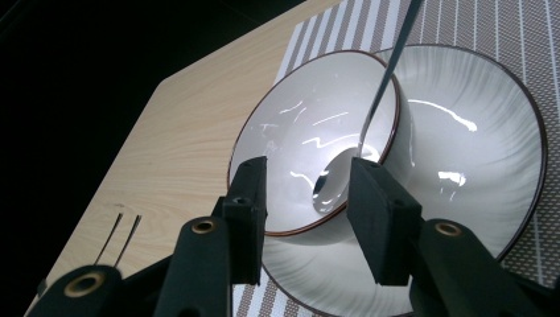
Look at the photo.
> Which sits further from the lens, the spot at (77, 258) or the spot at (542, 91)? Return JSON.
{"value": "spot at (77, 258)"}
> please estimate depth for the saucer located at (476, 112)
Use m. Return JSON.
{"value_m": 0.17}
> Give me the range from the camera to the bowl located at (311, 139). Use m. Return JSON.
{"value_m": 0.20}
